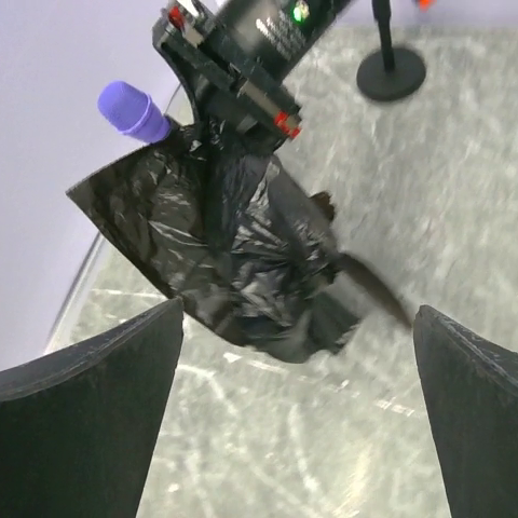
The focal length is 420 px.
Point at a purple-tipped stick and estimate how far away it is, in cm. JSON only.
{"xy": [127, 108], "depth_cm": 41.8}
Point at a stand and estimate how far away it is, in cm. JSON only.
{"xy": [392, 72], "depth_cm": 66.7}
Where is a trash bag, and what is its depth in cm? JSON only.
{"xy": [202, 207], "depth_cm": 26.5}
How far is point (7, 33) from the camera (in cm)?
53.4
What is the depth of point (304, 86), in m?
0.723
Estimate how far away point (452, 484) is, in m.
0.107
